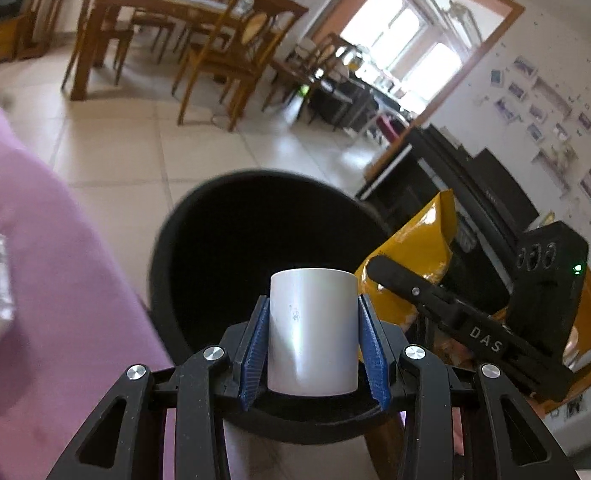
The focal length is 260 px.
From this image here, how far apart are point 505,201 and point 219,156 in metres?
1.747

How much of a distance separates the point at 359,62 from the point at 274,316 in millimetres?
3071

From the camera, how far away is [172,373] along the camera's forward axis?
0.233 ft

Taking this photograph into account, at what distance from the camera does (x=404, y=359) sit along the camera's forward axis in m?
0.071

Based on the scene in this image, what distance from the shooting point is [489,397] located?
0.047 m

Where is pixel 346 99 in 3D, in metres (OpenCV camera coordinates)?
(0.503, -1.430, 2.366)

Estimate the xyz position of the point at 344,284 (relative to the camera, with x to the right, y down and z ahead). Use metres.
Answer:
(0.020, 0.018, 0.107)

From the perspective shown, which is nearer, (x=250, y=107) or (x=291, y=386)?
(x=291, y=386)

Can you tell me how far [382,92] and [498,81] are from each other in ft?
5.588

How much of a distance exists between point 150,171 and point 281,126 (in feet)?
4.310

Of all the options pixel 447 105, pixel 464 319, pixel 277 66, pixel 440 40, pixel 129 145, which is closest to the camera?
pixel 464 319

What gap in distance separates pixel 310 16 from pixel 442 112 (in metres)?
1.921

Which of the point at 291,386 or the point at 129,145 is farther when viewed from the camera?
the point at 129,145

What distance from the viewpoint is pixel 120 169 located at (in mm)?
979

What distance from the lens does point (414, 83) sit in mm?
3438

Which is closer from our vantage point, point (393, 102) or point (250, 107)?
point (250, 107)

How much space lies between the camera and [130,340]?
0.357ft

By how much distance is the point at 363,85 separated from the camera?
96.15 inches

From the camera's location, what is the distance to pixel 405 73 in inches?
138.40

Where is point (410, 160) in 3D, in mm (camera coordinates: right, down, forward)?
(791, -556, 1642)

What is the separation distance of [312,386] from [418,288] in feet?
0.235

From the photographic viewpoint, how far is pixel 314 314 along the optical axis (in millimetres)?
100

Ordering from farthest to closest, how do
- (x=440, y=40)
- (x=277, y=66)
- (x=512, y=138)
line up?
(x=440, y=40)
(x=277, y=66)
(x=512, y=138)
